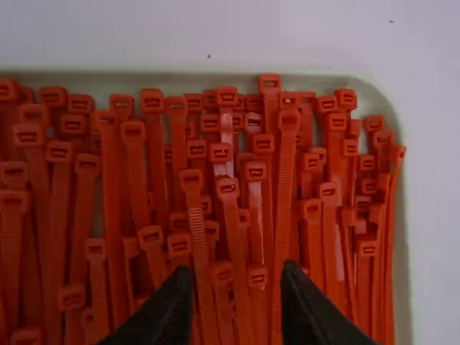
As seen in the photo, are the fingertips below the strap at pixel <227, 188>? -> yes
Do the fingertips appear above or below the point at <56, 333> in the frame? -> above
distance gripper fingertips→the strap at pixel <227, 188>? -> 1.5 inches
